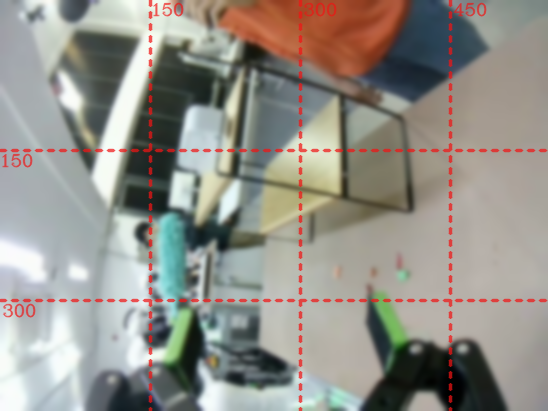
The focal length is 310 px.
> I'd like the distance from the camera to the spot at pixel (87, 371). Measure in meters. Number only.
4.004
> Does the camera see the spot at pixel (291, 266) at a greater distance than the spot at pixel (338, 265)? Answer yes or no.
yes
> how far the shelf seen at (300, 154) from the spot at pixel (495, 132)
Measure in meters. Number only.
0.403
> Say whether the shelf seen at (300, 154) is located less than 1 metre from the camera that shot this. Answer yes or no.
yes
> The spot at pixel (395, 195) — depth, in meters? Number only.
0.582
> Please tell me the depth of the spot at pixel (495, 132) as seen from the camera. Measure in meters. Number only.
0.369
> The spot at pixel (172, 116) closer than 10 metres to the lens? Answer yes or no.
yes
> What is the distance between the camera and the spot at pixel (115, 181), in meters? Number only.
4.961
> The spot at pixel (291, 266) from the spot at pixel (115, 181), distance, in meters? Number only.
4.965
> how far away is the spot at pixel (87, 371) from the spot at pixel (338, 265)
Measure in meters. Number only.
5.295
